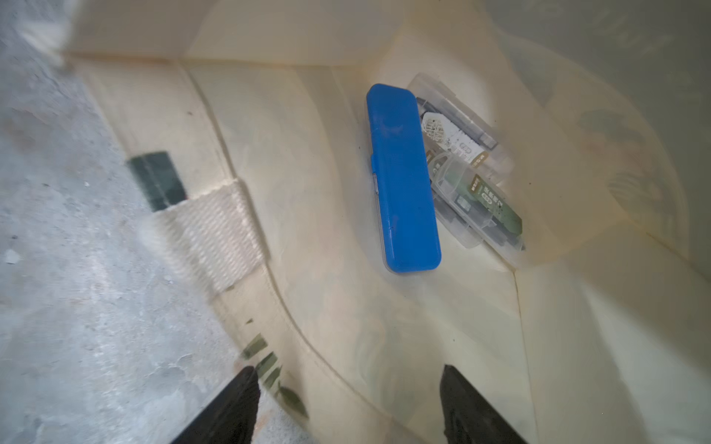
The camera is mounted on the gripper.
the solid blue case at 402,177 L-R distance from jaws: right 4.6 cm
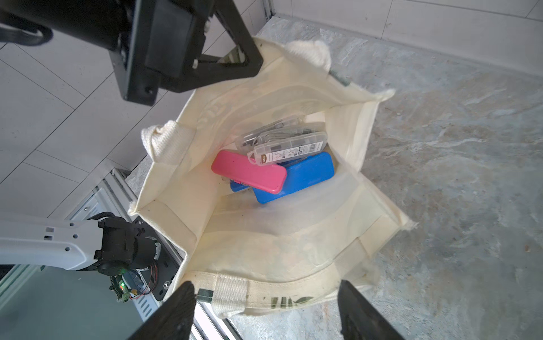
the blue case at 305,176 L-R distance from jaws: right 6.0 cm
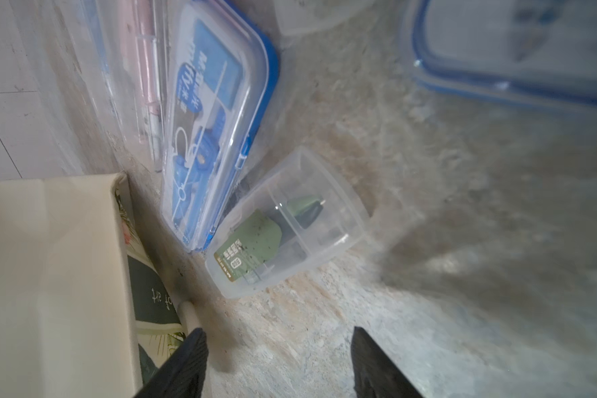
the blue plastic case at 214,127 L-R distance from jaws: left 3.1 cm
